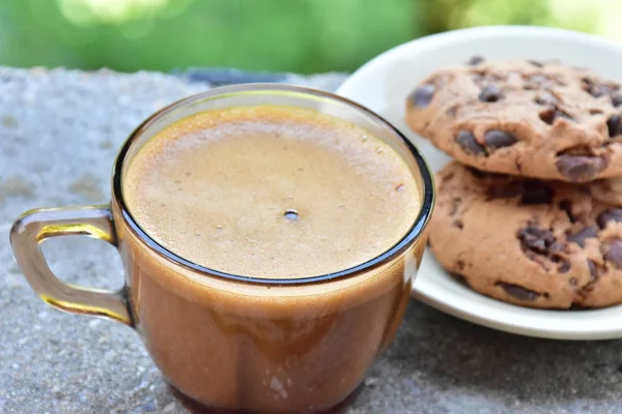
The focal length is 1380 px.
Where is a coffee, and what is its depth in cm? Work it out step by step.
Position in the image: (271, 193)
Edges: (125, 182), (418, 201)
Span in the image = √((418 − 125)² + (201 − 182)²) = 294 px
Actual span ≈ 7.4 cm
Distance from the camera = focal length × actual span ÷ span in the image = 1380 × 7.4 ÷ 294 = 34.7 cm
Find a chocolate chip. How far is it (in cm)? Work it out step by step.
Position in the image: (580, 167)
Edges: (556, 166), (604, 167)
Span in the image = √((604 − 556)² + (167 − 166)²) = 48 px
Actual span ≈ 1.3 cm
Distance from the camera = focal length × actual span ÷ span in the image = 1380 × 1.3 ÷ 48 = 37.4 cm
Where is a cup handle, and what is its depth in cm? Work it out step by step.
Position in the image: (41, 271)
Edges: (33, 210), (130, 326)
Span in the image = √((130 − 33)² + (326 − 210)²) = 151 px
Actual span ≈ 3.8 cm
Distance from the camera = focal length × actual span ÷ span in the image = 1380 × 3.8 ÷ 151 = 34.7 cm
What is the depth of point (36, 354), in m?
0.38
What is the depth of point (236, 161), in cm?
35.7
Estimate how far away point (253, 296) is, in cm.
31.6
